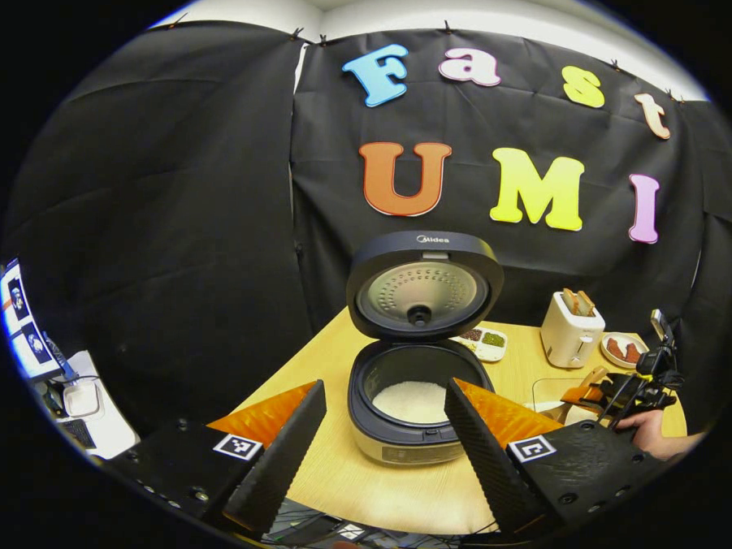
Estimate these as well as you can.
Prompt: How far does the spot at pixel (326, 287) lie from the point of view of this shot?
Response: 40.4 in

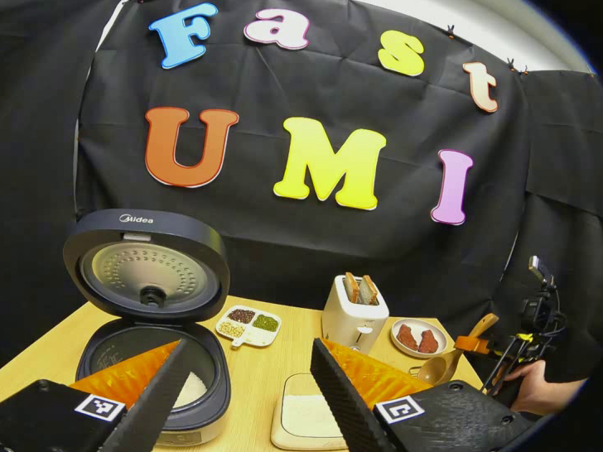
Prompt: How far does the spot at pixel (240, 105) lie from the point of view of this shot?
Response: 28.7 in

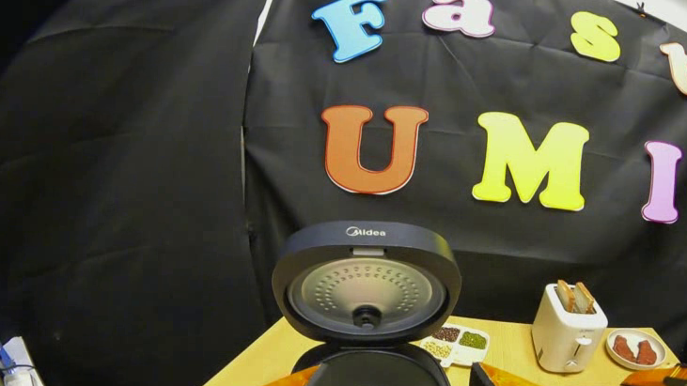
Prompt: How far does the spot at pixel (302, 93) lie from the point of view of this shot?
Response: 36.0 in

